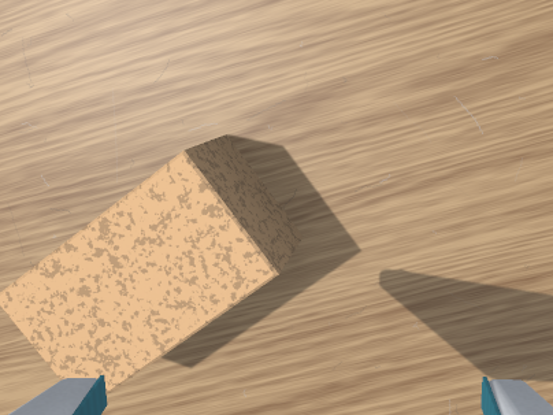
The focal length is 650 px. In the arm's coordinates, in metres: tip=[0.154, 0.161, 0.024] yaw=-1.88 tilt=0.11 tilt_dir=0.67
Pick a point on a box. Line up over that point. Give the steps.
Box: pixel (153, 267)
Where the gripper would land: (349, 241)
Gap right in the image ≈ -0.048 m
Gap up in the image ≈ 0.002 m
Image right, in the arm's axes = (cos(yaw), sin(yaw)) = (cos(-1.88), sin(-1.88)) = (-0.304, -0.953)
Image up, in the arm's axes = (-sin(yaw), cos(yaw)) = (0.953, -0.304)
Move = gap right · image right + gap up · image up = -0.048 · (-0.304, -0.953) + 0.002 · (0.953, -0.304) = (0.016, 0.045) m
Goal = tip + move = (0.154, 0.161) + (0.016, 0.045) = (0.170, 0.206) m
Distance to move = √(0.016² + 0.045²) = 0.048 m
Lined up to begin with (within 0.02 m)? 0.048 ≥ 0.02, so no
